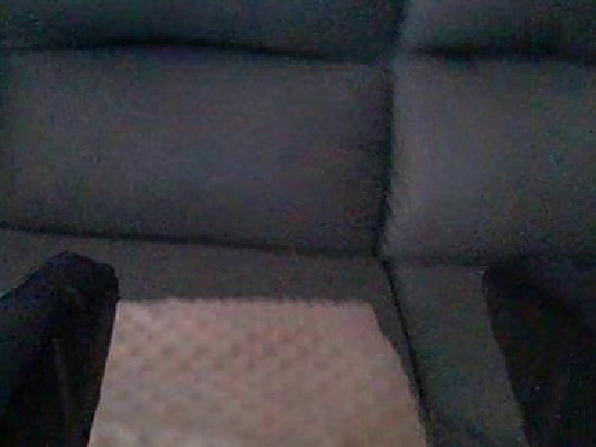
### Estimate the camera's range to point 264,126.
Maybe 28.4 in.

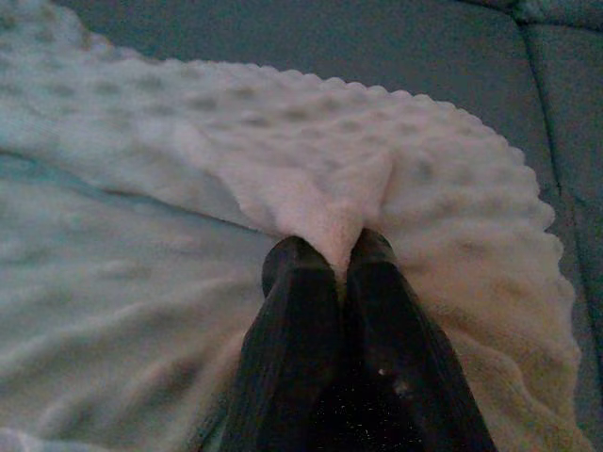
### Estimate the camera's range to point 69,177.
Maybe 4.3 in.

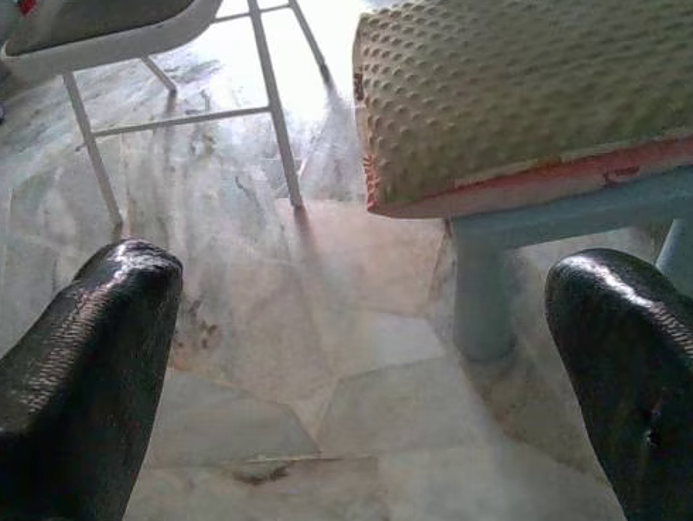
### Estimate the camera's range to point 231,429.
Maybe 33.9 in.

